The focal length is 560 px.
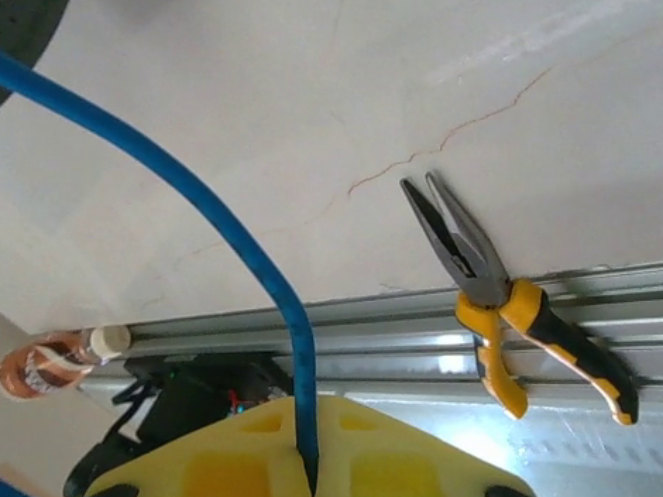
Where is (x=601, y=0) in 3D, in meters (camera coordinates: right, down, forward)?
(0.069, -0.063, 0.141)

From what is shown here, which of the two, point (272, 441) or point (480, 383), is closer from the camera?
point (272, 441)

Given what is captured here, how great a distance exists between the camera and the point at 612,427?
0.940ft

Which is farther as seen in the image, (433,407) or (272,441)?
(433,407)

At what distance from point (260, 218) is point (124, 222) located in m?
0.103

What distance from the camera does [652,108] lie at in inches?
6.22

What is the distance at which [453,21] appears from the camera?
160 millimetres

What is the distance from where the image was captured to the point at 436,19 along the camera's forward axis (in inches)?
6.34

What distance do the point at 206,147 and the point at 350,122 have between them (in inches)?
2.95

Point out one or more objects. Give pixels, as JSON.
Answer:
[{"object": "blue cable", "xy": [182, 191]}]

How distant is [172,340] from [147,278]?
104mm

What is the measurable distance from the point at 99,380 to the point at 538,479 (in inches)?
18.35

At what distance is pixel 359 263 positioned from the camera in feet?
0.871

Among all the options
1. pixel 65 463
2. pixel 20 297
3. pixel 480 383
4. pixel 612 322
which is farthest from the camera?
pixel 65 463

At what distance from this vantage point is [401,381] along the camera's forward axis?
13.44 inches

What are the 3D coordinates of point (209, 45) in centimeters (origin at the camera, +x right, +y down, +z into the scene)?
(-4.5, -7.4, 19.9)

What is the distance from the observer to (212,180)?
260 mm

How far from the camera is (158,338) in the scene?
475 millimetres
